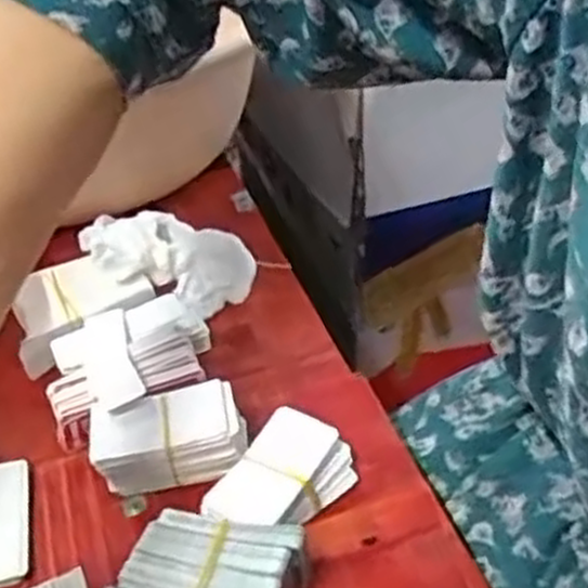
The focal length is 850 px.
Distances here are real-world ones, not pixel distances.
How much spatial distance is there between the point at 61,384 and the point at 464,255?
0.488m

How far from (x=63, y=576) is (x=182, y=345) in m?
0.119

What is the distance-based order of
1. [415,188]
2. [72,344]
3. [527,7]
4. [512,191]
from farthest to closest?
[415,188], [72,344], [512,191], [527,7]

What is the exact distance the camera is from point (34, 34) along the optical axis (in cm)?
26.7

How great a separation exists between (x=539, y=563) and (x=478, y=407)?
96 millimetres

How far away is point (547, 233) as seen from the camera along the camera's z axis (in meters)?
0.272

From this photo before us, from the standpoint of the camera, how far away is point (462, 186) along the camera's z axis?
0.733 meters

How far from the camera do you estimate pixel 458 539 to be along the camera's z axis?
34.8 cm

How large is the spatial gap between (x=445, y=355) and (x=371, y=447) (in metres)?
0.484

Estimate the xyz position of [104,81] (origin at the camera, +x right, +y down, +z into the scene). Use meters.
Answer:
(-0.062, -0.070, 0.280)

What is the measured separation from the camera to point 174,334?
41.0 centimetres

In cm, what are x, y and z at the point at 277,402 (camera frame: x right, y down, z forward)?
(-0.7, 5.1, 41.3)

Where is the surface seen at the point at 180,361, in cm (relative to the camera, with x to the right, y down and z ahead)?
(-5.3, 3.1, 40.3)

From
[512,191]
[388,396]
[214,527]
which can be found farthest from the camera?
[388,396]

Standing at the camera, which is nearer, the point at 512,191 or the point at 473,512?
the point at 512,191

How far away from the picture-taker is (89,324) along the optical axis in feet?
1.410

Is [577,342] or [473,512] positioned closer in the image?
[577,342]

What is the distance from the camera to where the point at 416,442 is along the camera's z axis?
43.9 centimetres

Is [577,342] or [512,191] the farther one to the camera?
[512,191]

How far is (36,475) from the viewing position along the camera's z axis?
1.245 feet

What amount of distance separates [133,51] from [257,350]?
19.2 cm

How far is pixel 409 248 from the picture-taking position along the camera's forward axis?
0.763m

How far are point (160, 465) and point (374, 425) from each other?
0.321 ft
